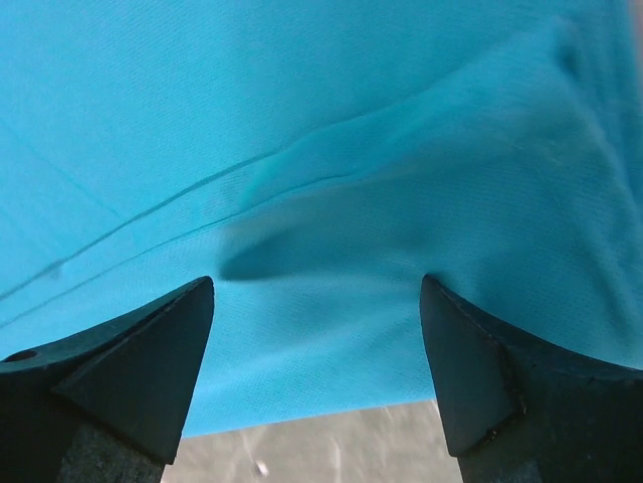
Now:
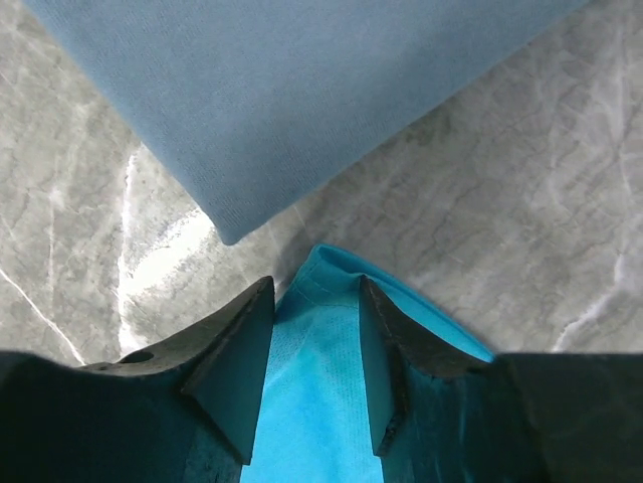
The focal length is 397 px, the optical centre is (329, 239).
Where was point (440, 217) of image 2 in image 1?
out of view
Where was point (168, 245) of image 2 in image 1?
out of view
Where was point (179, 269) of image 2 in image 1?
out of view
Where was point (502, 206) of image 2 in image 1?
out of view
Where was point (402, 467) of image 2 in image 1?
on the gripper
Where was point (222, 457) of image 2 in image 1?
on the gripper
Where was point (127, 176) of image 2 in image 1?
out of view
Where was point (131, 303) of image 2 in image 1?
out of view
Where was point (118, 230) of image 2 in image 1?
out of view
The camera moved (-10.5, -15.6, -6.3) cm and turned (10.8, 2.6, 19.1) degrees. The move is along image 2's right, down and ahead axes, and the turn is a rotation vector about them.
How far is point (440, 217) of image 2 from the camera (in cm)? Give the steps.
Match in image 1: out of view, so can't triangulate
Depth by eye ≈ 14.7 cm
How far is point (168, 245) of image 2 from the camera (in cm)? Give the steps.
Match in image 1: out of view, so can't triangulate
Depth by eye ≈ 15.5 cm
